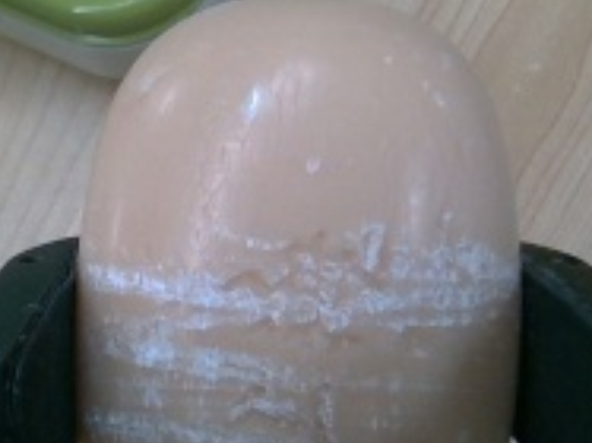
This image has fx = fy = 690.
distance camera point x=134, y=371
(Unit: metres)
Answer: 0.074 metres
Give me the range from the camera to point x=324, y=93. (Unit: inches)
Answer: 3.1 inches
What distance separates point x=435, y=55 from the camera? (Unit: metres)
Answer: 0.086 metres
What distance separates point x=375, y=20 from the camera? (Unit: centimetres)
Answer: 8.6 centimetres
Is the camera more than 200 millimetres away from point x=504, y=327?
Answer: No
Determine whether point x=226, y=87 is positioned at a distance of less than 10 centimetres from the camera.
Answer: Yes
